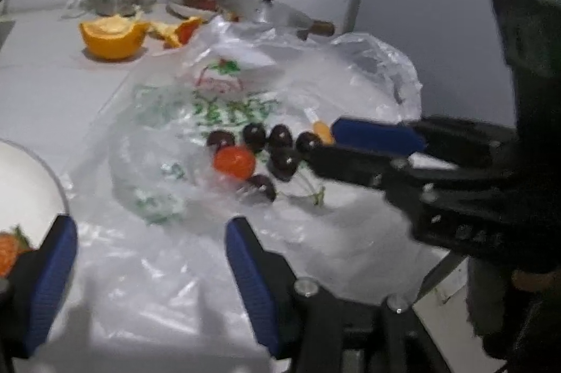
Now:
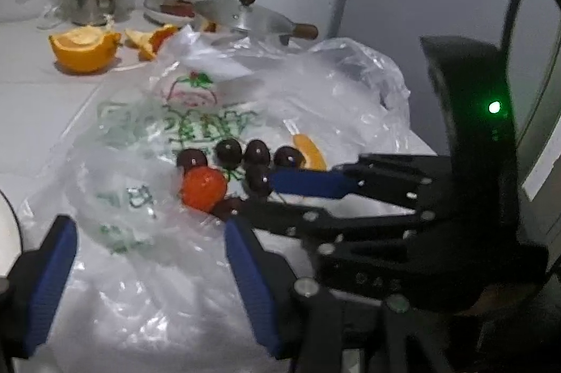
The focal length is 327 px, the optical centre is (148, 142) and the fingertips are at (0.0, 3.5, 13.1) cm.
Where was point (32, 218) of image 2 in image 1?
[71, 190]
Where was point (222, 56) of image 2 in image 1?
[249, 46]
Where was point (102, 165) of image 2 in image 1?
[138, 142]
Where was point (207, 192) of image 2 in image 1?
[238, 169]
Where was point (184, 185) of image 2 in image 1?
[216, 163]
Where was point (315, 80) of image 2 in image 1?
[334, 71]
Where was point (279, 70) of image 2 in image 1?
[300, 61]
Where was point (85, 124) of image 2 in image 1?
[122, 103]
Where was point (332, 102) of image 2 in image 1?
[349, 93]
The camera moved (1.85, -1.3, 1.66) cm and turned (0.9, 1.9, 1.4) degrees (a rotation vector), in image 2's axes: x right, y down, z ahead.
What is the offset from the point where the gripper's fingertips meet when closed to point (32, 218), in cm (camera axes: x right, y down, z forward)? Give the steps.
Same point in image 1: (71, 190)
Lens distortion: too large to triangulate
Estimated depth ≈ 21.1 cm
Right of the camera ≈ -8.1 cm
Down from the camera ≈ 5.3 cm
From the fingertips = (right, down, depth) - fingertips = (-8.1, 5.3, 21.1) - (0.0, 3.5, 13.1) = (-8.1, 1.8, 8.0) cm
Between the fingers? no
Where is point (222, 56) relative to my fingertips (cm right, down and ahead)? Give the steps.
Same point in image 1: (249, 46)
Lens distortion: too large to triangulate
Estimated depth ≈ 29.3 cm
Right of the camera ≈ 6.9 cm
Down from the camera ≈ -8.0 cm
From the fingertips = (right, down, depth) - fingertips = (6.9, -8.0, 29.3) - (0.0, 3.5, 13.1) = (6.9, -11.5, 16.2) cm
Between the fingers? no
